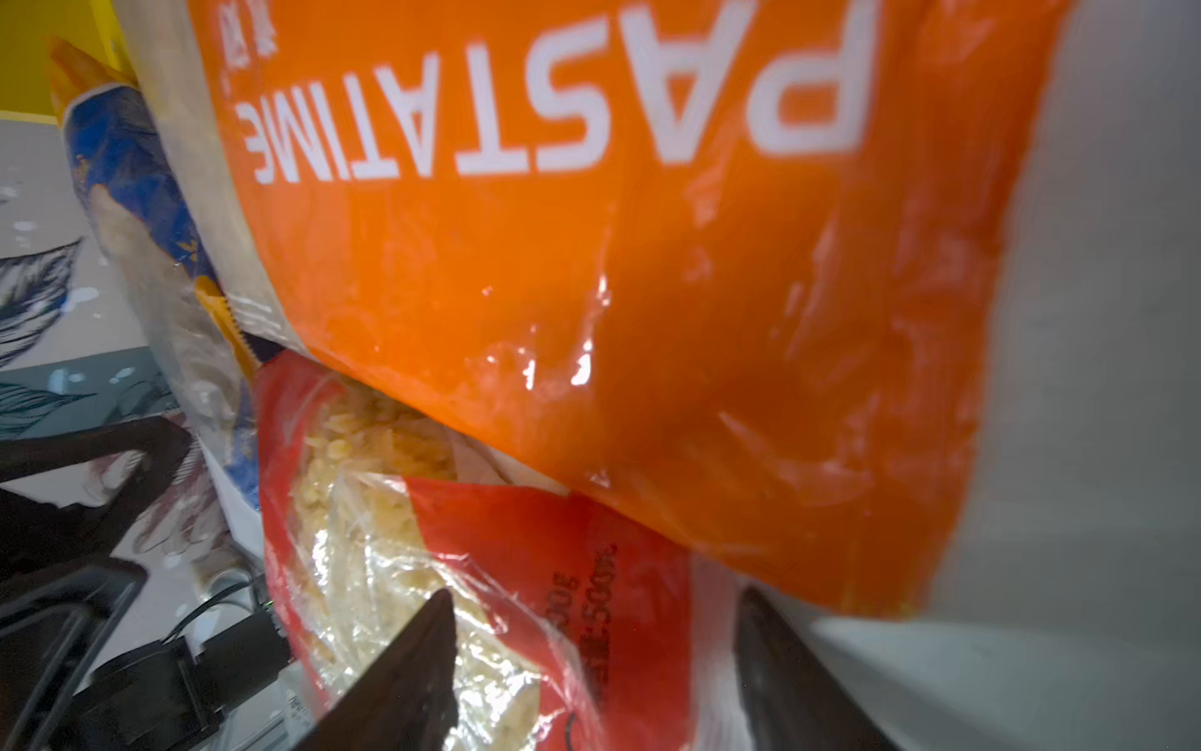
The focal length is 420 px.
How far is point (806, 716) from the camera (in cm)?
6.4
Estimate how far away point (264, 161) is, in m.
0.10
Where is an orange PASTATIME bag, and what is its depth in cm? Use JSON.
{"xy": [635, 230], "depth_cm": 6.0}
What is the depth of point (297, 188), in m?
0.10
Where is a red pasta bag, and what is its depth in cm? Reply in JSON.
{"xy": [594, 653], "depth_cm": 8.3}
